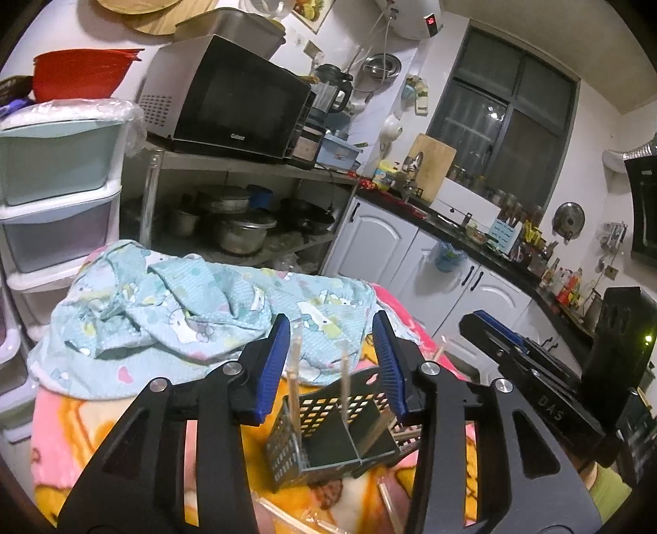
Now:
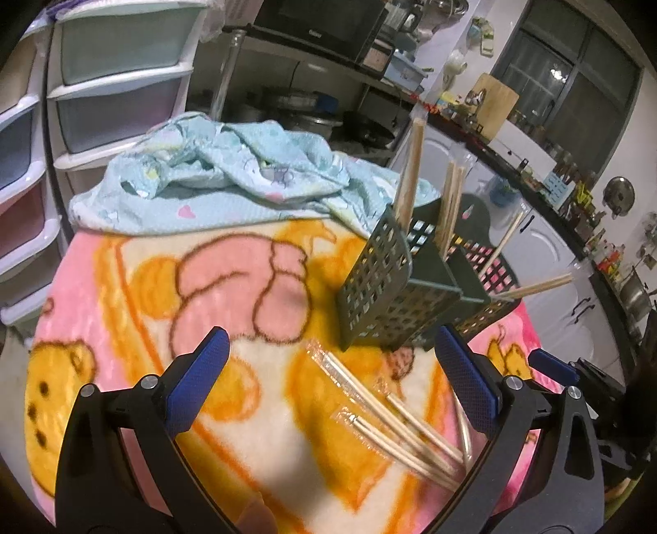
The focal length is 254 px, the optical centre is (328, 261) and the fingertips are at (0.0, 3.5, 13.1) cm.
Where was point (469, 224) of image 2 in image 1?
[374, 384]
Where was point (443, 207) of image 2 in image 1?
[342, 386]
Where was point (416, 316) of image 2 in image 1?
[327, 473]
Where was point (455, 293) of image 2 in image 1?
[354, 463]
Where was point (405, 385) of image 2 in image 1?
[335, 511]
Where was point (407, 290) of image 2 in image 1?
[305, 472]
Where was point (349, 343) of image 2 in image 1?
[278, 487]
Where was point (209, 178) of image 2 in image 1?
[138, 342]
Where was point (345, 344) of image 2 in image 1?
[275, 488]
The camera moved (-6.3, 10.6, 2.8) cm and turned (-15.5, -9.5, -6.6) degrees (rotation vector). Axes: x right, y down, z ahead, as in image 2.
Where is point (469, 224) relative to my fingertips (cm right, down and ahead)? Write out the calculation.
Match in image 1: (374, 384)
Lens distortion: too large to triangulate
Estimated depth ≈ 22.7 cm
Right of the camera ≈ 14.3 cm
Down from the camera ≈ -3.8 cm
From the fingertips = (right, down, depth) - fingertips = (14.3, -3.8, 22.7) - (0.0, 3.5, 13.1) = (14.3, -7.3, 9.6) cm
Would closing now pinch that exact spot? no
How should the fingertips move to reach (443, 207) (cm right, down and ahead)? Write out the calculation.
Match in image 1: (342, 386)
Lens distortion: too large to triangulate
Estimated depth ≈ 20.2 cm
Right of the camera ≈ 10.0 cm
Down from the camera ≈ -4.7 cm
From the fingertips = (right, down, depth) - fingertips = (10.0, -4.7, 20.2) - (0.0, 3.5, 13.1) = (10.0, -8.2, 7.1) cm
Would closing now pinch that exact spot? no
